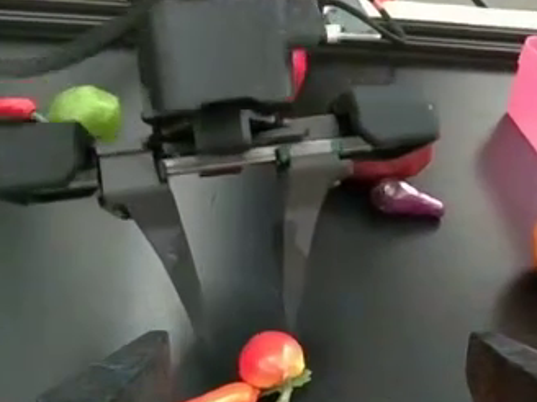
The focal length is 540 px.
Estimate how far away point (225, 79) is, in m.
0.171
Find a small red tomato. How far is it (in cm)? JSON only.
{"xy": [272, 363], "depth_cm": 25.6}
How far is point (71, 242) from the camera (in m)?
0.333
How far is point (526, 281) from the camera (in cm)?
35.2
